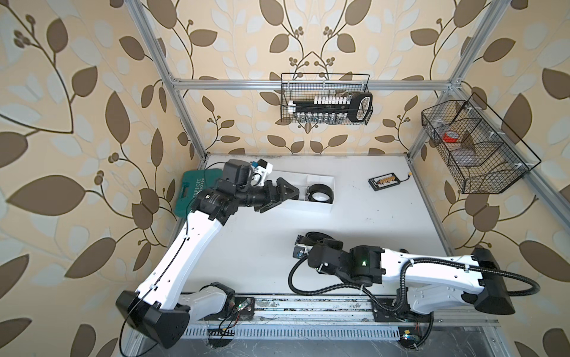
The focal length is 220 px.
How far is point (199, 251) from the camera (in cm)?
44.5
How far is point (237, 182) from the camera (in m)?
0.534
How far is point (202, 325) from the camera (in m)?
0.727
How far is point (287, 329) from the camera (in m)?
0.723
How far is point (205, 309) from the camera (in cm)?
56.4
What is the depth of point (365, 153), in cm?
126.3
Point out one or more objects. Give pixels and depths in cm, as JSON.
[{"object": "black parallel charging board", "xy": [386, 181], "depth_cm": 109.1}]
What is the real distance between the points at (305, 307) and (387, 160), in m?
0.851
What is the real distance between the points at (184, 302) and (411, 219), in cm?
93.0
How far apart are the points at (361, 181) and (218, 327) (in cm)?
85.8
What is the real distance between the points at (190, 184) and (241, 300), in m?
0.575
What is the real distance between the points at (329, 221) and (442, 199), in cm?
54.3
